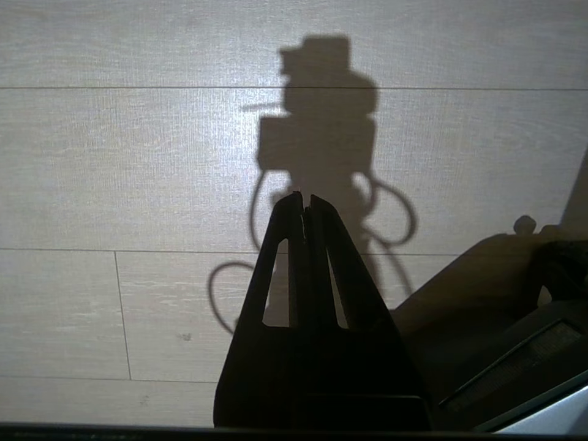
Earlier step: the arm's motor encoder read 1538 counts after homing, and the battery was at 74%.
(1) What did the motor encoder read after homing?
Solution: The motor encoder read 1538 counts after homing.
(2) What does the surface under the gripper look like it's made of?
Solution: Pale wood or wood-look planks
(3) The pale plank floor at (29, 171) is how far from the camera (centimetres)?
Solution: 45.8 cm
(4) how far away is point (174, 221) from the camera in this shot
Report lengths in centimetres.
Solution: 48.1 cm
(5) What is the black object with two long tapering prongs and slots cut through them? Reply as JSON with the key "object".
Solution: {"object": "gripper"}
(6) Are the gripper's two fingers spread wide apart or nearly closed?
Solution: The two fingers are nearly closed, with their tips almost touching.
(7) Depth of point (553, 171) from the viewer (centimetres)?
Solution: 48.3 cm
